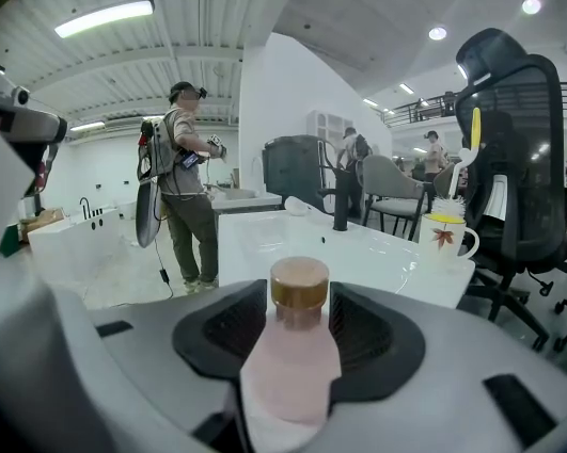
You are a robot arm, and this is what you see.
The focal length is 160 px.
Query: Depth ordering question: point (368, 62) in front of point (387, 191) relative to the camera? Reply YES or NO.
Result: NO
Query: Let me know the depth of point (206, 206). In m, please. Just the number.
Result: 1.04
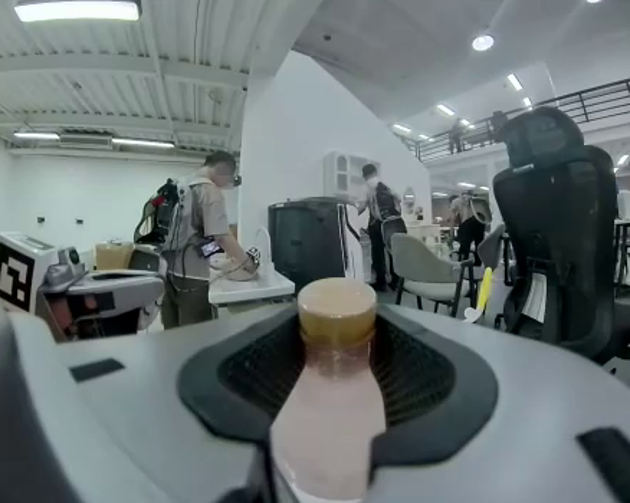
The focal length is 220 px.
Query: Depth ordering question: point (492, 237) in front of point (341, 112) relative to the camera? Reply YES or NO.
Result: YES
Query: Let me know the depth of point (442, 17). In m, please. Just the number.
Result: 2.35
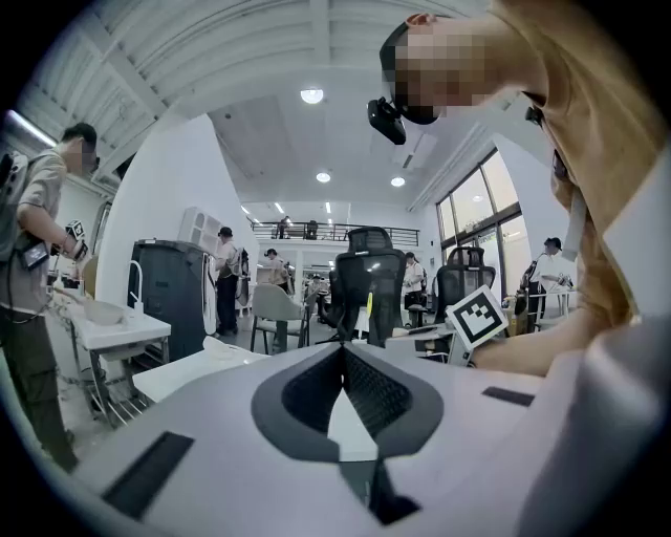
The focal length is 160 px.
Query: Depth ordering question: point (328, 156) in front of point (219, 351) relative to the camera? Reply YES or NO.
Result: NO
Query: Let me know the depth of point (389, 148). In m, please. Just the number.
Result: 4.05
